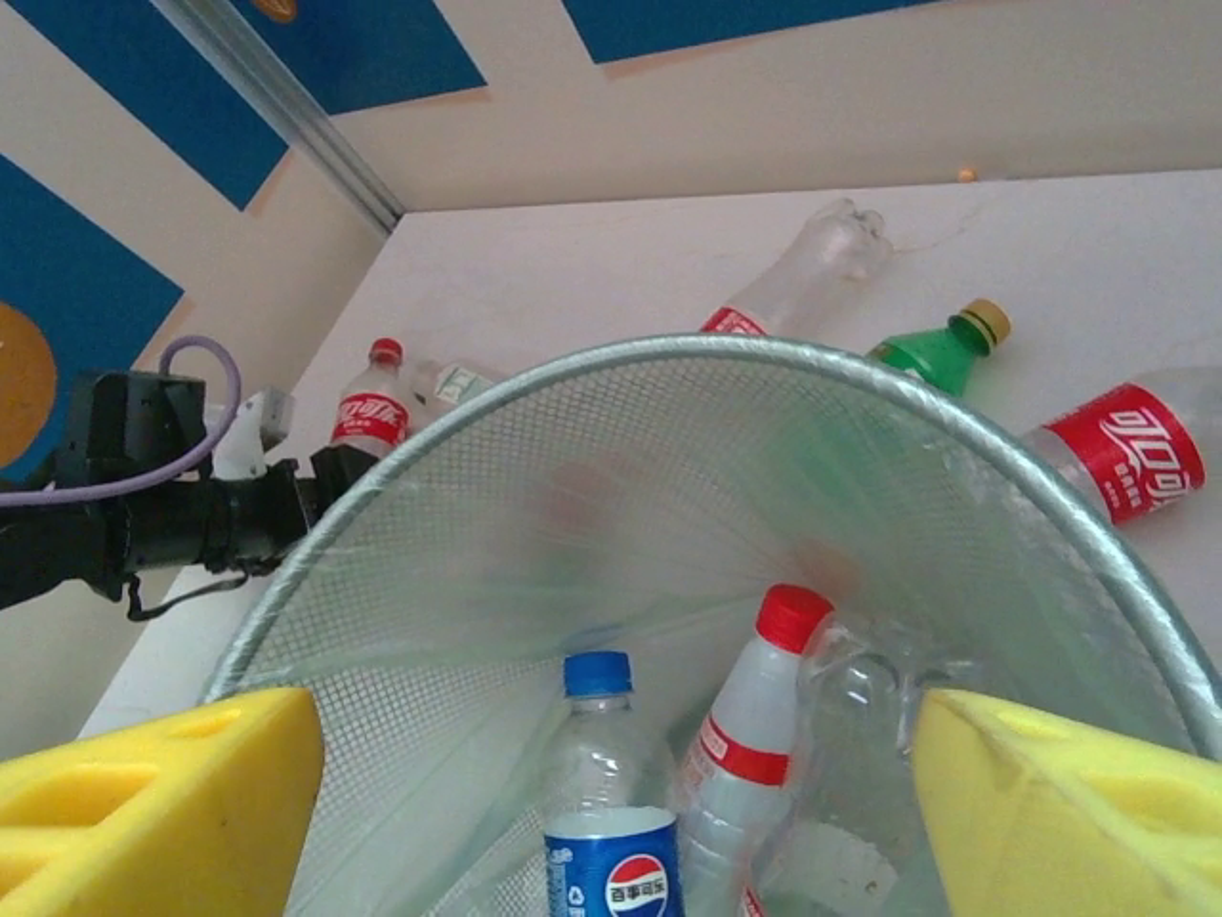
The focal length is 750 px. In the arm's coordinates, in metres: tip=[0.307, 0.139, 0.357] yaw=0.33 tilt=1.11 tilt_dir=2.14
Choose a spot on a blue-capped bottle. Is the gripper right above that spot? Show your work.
Blue-capped bottle: pixel (608, 803)
Spot straight below the gripper: (925, 894)
Gap right in the picture: about -0.103 m
Gap up in the picture: about 0.028 m
Picture right, in the arm's axes = (cos(yaw), sin(yaw)) = (cos(0.33), sin(0.33)) = (0.946, 0.324)
Picture up, in the arm's axes = (-sin(yaw), cos(yaw)) = (-0.324, 0.946)
Move = gap right * picture right + gap up * picture up = -0.103 * (0.946, 0.324) + 0.028 * (-0.324, 0.946) = (-0.107, -0.007) m
Target = tip + move = (0.307, 0.139) + (-0.107, -0.007) = (0.200, 0.132) m
Distance to move = sqrt((-0.107)^2 + (-0.007)^2) = 0.107 m
Lined up (within 0.02 m)? 0.107 >= 0.02, so no
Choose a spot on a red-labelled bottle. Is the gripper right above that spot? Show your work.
Red-labelled bottle: pixel (1127, 449)
Spot straight below the gripper: (925, 894)
Gap right in the picture: about 0.136 m
Gap up in the picture: about 0.175 m
Picture right, in the arm's axes = (cos(yaw), sin(yaw)) = (cos(0.33), sin(0.33)) = (0.946, 0.324)
Picture up, in the arm's axes = (-sin(yaw), cos(yaw)) = (-0.324, 0.946)
Move = gap right * picture right + gap up * picture up = 0.136 * (0.946, 0.324) + 0.175 * (-0.324, 0.946) = (0.072, 0.210) m
Target = tip + move = (0.307, 0.139) + (0.072, 0.210) = (0.379, 0.349) m
Distance to move = sqrt(0.072^2 + 0.210^2) = 0.222 m
Lined up (within 0.02 m)? 0.222 >= 0.02, so no
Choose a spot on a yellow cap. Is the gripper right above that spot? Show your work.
Yellow cap: pixel (988, 321)
Spot straight below the gripper: (925, 894)
Gap right in the picture: about 0.103 m
Gap up in the picture: about 0.287 m
Picture right, in the arm's axes = (cos(yaw), sin(yaw)) = (cos(0.33), sin(0.33)) = (0.946, 0.324)
Picture up, in the arm's axes = (-sin(yaw), cos(yaw)) = (-0.324, 0.946)
Move = gap right * picture right + gap up * picture up = 0.103 * (0.946, 0.324) + 0.287 * (-0.324, 0.946) = (0.004, 0.305) m
Target = tip + move = (0.307, 0.139) + (0.004, 0.305) = (0.311, 0.444) m
Distance to move = sqrt(0.004^2 + 0.305^2) = 0.305 m
Lined up (within 0.02 m)? 0.305 >= 0.02, so no
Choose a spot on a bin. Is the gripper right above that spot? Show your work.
Bin: pixel (573, 497)
Spot straight below the gripper: (925, 894)
Gap right in the picture: about -0.073 m
Gap up in the picture: about 0.117 m
Picture right, in the arm's axes = (cos(yaw), sin(yaw)) = (cos(0.33), sin(0.33)) = (0.946, 0.324)
Picture up, in the arm's axes = (-sin(yaw), cos(yaw)) = (-0.324, 0.946)
Move = gap right * picture right + gap up * picture up = -0.073 * (0.946, 0.324) + 0.117 * (-0.324, 0.946) = (-0.107, 0.087) m
Target = tip + move = (0.307, 0.139) + (-0.107, 0.087) = (0.200, 0.226) m
Distance to move = sqrt((-0.107)^2 + 0.087^2) = 0.138 m
Lined up (within 0.02 m)? 0.138 >= 0.02, so no
